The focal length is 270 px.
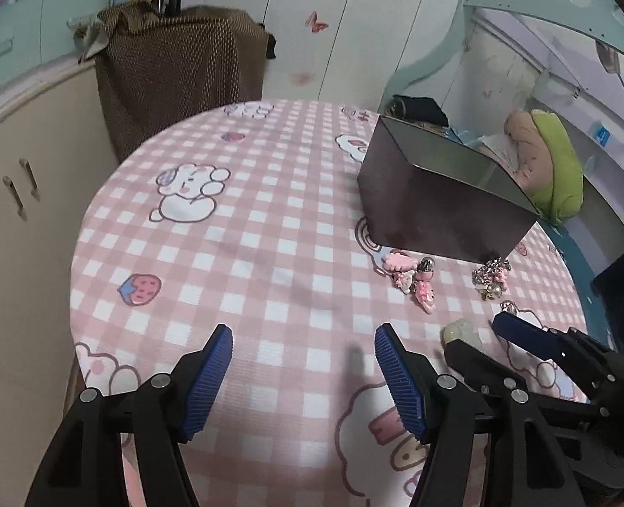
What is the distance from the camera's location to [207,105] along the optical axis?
66.4cm

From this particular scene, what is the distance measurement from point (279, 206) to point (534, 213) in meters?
0.213

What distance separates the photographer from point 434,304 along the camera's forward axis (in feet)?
0.553

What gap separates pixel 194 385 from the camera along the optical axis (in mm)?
72

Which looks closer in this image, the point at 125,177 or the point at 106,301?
the point at 106,301

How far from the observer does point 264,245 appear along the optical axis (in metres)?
0.172

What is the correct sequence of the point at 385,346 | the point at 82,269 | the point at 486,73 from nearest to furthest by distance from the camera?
the point at 385,346, the point at 82,269, the point at 486,73

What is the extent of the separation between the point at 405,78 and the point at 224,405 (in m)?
1.748

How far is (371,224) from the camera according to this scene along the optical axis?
198mm

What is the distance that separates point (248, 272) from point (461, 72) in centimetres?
189.4

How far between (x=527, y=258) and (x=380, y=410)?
0.877ft

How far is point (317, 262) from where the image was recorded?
6.77 inches

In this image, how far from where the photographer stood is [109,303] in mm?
119

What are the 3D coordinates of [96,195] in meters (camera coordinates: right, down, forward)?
(-0.181, -0.050, 0.169)

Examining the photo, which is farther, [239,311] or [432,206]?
[432,206]

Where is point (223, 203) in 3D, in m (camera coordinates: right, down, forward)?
(-0.066, -0.038, 0.192)

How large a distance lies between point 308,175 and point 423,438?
0.222 m

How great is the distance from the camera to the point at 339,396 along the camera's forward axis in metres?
0.117

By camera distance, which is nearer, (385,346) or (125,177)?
(385,346)

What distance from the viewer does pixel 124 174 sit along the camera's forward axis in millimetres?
195

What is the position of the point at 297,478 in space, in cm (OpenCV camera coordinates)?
(-0.6, 9.7, 8.6)

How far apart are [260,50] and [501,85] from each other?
5.428 ft

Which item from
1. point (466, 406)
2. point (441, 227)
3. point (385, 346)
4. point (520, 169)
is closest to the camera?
point (466, 406)
